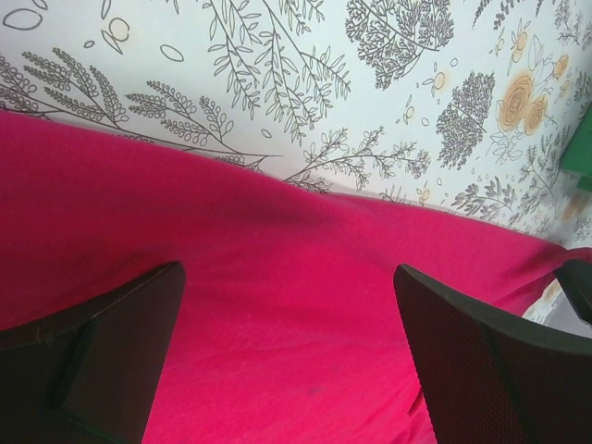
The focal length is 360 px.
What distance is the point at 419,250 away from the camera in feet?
0.84

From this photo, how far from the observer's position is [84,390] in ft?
0.26

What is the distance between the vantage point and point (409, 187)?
22.4 centimetres

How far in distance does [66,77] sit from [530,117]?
30.9cm

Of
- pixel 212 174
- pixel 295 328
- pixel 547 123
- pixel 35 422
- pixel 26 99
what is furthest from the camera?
pixel 547 123

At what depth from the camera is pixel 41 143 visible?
10.2 centimetres

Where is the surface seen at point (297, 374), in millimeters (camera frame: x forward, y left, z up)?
(227, -5, -93)

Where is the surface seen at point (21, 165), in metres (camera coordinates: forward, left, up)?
(0.102, 0.076, 0.017)

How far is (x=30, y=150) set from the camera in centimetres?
10.1

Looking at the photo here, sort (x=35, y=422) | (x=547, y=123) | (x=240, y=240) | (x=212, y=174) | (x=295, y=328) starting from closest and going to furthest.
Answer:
(x=35, y=422), (x=212, y=174), (x=240, y=240), (x=295, y=328), (x=547, y=123)

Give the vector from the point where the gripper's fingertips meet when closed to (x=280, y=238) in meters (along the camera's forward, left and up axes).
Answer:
(0.022, 0.002, 0.012)

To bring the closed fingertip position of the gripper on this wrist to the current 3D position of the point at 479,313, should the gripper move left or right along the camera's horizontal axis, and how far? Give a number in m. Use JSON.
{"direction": "right", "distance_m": 0.050}

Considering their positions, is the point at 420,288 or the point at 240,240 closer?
the point at 420,288

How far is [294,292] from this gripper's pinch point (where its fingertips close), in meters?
0.05

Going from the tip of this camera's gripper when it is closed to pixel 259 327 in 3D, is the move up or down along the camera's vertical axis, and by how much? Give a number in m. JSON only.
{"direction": "down", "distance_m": 0.035}

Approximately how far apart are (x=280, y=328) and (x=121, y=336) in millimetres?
111

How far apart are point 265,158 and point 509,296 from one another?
38.0 cm

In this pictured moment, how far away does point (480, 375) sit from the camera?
0.267ft

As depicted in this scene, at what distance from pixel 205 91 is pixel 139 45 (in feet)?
0.08

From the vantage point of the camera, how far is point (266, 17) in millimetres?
130

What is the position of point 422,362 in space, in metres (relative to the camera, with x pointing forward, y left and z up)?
(0.118, -0.044, -0.045)

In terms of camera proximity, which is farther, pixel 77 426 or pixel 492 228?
pixel 492 228

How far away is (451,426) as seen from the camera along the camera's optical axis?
0.10m

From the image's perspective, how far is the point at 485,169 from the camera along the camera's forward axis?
27.0 cm

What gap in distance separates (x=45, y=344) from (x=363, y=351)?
0.23 metres

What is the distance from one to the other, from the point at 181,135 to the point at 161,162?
14 millimetres

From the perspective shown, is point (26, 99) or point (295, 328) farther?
point (295, 328)
